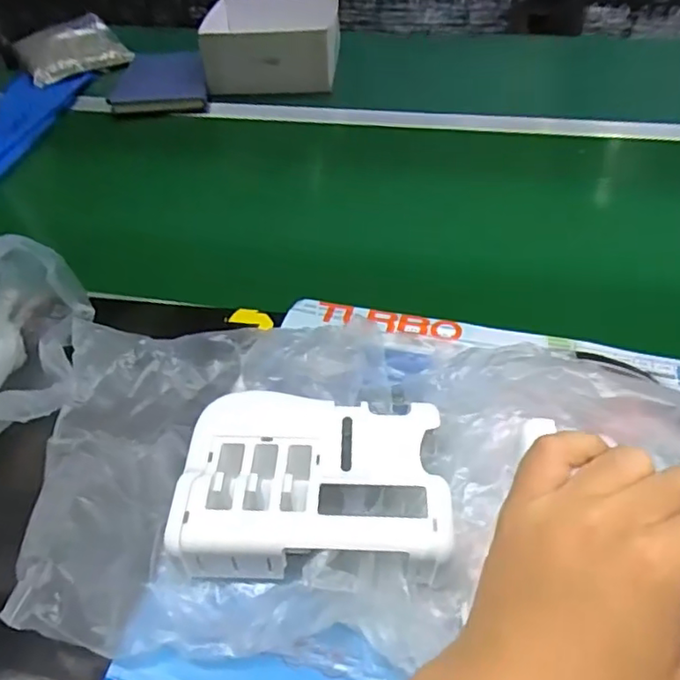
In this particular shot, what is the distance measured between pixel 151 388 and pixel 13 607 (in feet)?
0.591

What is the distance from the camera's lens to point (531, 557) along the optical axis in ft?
0.756

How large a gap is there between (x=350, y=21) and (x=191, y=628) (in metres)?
2.130

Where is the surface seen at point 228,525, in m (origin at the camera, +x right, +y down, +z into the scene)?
(-0.070, 0.116, 0.374)

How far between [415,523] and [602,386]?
17.1 cm

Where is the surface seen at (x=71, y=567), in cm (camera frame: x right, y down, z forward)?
(-16.3, 13.8, 36.3)

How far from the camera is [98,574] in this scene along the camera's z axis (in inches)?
14.90

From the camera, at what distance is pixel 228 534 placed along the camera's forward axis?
0.370 metres

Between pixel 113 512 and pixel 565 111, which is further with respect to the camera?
pixel 565 111

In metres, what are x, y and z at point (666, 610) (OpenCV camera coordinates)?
(0.107, 0.089, 0.197)

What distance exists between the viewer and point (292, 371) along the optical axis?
1.645 ft

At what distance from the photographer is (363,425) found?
1.439ft

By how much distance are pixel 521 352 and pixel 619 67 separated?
3.984ft

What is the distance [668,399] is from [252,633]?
320 mm

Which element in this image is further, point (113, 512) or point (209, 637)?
point (113, 512)

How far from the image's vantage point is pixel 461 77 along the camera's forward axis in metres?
1.339

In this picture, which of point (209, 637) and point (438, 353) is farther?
point (438, 353)

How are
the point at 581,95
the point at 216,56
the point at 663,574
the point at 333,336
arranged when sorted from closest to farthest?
the point at 663,574 → the point at 333,336 → the point at 216,56 → the point at 581,95

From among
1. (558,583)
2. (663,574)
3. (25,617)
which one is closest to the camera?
(663,574)

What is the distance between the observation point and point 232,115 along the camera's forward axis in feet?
3.168

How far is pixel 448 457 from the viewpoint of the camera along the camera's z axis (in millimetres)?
444

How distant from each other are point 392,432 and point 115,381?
8.72 inches

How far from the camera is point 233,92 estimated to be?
3.183 feet
